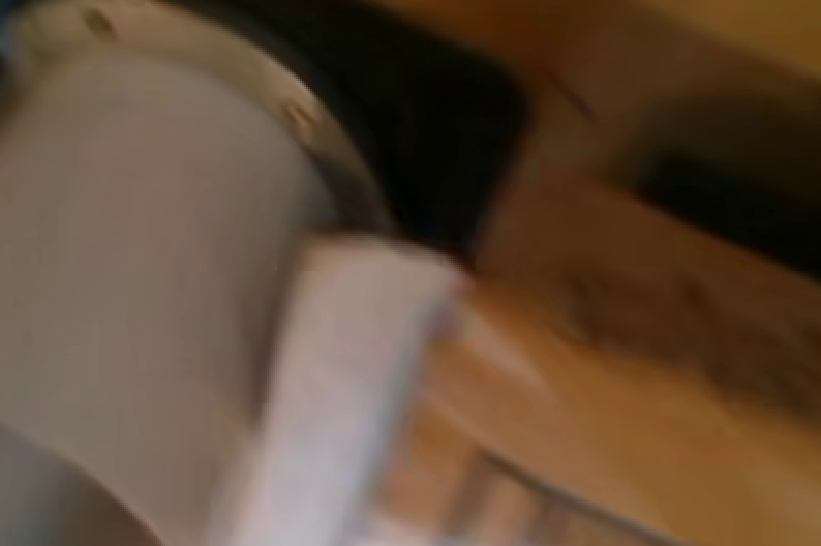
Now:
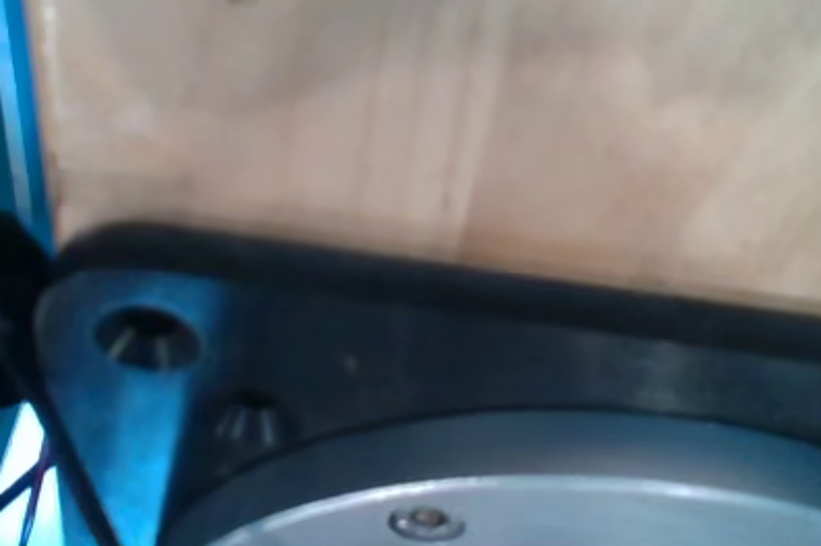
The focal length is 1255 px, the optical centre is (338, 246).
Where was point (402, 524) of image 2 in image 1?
[91, 25]
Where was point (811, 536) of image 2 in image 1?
[260, 69]
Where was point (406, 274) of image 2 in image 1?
out of view
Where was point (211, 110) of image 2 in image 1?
out of view
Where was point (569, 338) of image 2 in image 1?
out of view
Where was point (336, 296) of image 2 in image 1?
out of view
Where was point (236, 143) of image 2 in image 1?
out of view
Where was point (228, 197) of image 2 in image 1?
out of view
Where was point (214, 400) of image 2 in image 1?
out of view
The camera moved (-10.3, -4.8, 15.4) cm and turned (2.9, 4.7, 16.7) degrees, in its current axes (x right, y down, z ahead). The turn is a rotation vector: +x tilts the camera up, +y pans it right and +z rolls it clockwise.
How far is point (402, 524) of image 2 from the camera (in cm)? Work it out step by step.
Same point in image 1: (91, 25)
Lens distortion: small
With the camera's turn undone = (91, 25) rotated by (-2.9, -4.7, -16.7) degrees = (-60, 181)
Parallax in x = -60 − 402 = -462 px
Pixels from centre = -60 − 338 = -398 px
Depth = (focal length × move right − pixels from centre × move ahead) / parallax = (1255 × (-10.3) − (-398) × 15.4) / (-462) = (-12926.5 − (-6129.2)) / (-462) = -6797.3 / (-462) = 14.7 cm
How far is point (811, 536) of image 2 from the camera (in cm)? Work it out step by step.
Same point in image 1: (260, 69)
Lens distortion: small
With the camera's turn undone = (260, 69) rotated by (-2.9, -4.7, -16.7) degrees = (119, 176)
Parallax in x = 119 − 811 = -692 px
Pixels from centre = 119 − 338 = -219 px
Depth = (focal length × move right − pixels from centre × move ahead) / parallax = (1255 × (-10.3) − (-219) × 15.4) / (-692) = (-12926.5 − (-3372.6)) / (-692) = -9553.9 / (-692) = 13.8 cm
